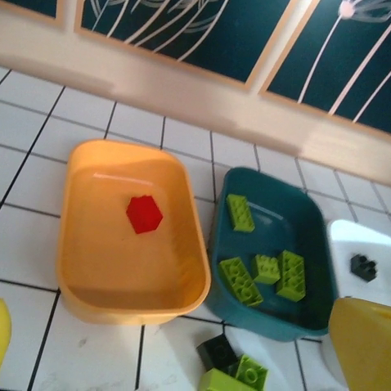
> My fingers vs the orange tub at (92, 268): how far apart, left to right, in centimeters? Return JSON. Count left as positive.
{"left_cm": 8.8}
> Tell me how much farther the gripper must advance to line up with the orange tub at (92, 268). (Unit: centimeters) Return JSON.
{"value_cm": 23.7}
